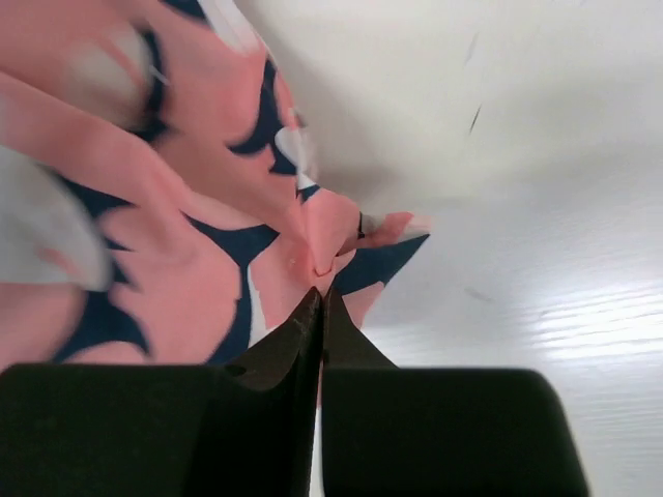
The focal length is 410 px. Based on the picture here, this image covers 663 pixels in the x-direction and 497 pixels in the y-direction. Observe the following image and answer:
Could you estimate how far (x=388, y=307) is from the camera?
0.25 meters

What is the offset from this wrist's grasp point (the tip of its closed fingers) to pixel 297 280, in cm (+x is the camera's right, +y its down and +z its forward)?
(-1.9, 0.1, 8.2)

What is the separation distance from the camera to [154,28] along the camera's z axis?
0.770ft

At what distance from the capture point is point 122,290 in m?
0.26

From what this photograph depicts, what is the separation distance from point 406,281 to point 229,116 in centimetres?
14.4

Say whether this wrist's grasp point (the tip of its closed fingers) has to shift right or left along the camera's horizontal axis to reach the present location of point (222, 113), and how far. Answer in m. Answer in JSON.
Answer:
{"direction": "left", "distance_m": 0.064}

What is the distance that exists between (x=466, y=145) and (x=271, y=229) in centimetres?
12.2

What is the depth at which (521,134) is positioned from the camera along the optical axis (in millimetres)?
224

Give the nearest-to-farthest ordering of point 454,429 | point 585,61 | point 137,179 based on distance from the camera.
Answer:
point 454,429, point 585,61, point 137,179

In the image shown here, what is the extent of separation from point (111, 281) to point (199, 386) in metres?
0.26

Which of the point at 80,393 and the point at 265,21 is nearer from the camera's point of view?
the point at 80,393

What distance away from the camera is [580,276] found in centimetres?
23.1

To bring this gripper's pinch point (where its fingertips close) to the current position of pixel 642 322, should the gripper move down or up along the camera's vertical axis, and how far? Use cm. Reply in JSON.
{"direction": "down", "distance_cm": 2.5}

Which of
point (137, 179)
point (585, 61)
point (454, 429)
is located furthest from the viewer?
point (137, 179)

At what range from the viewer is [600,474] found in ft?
0.81

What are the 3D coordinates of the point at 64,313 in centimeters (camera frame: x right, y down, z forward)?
(-17.9, 4.4, 26.0)

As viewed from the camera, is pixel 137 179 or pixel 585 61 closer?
pixel 585 61

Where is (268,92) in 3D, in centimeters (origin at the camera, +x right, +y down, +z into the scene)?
(-4.1, -8.7, 23.0)

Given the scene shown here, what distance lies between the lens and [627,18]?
0.682ft

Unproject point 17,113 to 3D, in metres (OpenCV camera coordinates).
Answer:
(-0.190, -0.077, 0.235)

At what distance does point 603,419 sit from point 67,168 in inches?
14.17

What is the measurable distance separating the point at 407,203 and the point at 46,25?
0.776ft

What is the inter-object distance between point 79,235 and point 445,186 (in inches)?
9.05

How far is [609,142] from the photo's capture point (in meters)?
0.22

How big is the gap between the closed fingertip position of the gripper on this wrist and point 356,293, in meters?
0.07

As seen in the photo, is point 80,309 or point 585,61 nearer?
point 585,61

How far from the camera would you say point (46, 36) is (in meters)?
0.24
